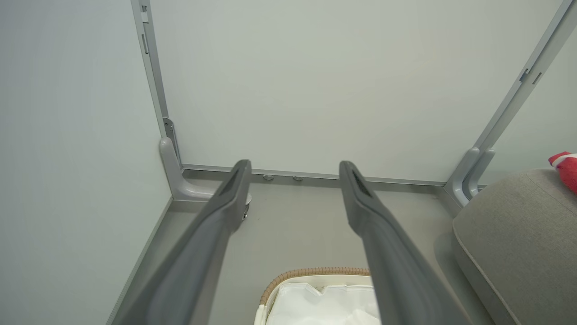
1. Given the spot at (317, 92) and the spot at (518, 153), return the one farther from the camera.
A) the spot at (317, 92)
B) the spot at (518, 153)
B)
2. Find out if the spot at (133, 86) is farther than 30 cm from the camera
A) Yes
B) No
A)
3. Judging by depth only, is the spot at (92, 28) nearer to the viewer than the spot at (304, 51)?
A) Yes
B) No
A)
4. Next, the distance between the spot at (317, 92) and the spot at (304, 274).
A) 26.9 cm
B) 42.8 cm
B)
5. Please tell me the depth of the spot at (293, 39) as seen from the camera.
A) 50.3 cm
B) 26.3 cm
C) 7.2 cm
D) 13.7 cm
A)
